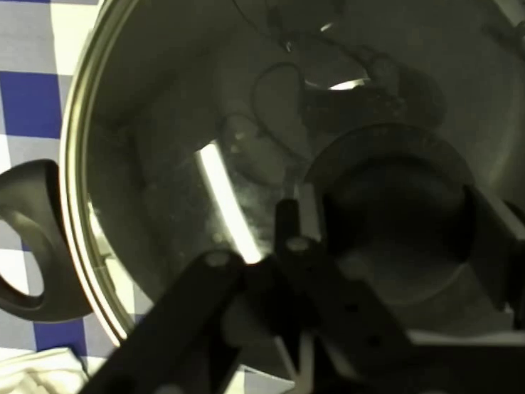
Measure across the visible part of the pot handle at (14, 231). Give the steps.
True size ≈ 7.4 cm
Edges: (1, 174), (35, 320)
Size in pixels = √((35 - 1)² + (320 - 174)²) = 150 px
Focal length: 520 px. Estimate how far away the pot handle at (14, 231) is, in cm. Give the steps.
Distance from the camera = focal length × true size / size in pixels = 520 × 7.4 / 150 = 25.7 cm
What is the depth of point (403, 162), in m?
0.158
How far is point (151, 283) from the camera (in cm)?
21.7
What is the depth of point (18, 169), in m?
0.246
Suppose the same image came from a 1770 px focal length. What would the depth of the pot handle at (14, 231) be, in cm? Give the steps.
Distance from the camera = focal length × true size / size in pixels = 1770 × 7.4 / 150 = 87.3 cm
